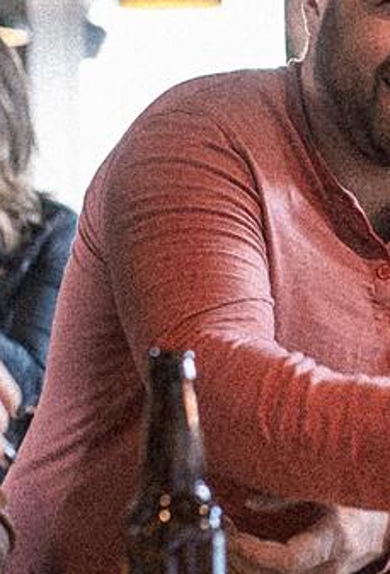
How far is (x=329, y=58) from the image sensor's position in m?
2.10

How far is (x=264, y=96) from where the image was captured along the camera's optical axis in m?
2.10

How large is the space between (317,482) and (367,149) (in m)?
0.57

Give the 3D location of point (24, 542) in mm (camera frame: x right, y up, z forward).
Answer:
(-197, -296, 2088)

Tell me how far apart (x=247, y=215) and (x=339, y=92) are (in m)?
0.24

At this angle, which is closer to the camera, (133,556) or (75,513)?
(133,556)

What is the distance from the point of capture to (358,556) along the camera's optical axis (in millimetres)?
1739

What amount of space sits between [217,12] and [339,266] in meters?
6.30

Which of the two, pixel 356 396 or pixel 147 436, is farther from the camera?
pixel 356 396

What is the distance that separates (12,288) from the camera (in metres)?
3.50

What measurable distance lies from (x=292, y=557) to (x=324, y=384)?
0.17 m

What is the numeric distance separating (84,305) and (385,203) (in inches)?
15.1

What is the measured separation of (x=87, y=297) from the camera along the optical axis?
204cm

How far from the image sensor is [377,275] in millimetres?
2052

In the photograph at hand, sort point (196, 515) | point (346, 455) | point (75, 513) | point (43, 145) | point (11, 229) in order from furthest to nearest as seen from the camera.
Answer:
point (43, 145) > point (11, 229) > point (75, 513) > point (346, 455) > point (196, 515)

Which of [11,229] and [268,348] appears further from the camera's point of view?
[11,229]

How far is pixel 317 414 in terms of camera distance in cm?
162

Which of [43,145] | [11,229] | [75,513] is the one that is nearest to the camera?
[75,513]

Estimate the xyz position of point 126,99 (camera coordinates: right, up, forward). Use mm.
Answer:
(-352, 968, 9324)

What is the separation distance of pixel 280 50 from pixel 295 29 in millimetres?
5943

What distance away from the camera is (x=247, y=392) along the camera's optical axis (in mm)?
1679

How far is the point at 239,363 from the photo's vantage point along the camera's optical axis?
5.57 feet

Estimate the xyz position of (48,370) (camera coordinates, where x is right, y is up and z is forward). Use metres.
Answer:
(-0.17, -0.10, 2.11)
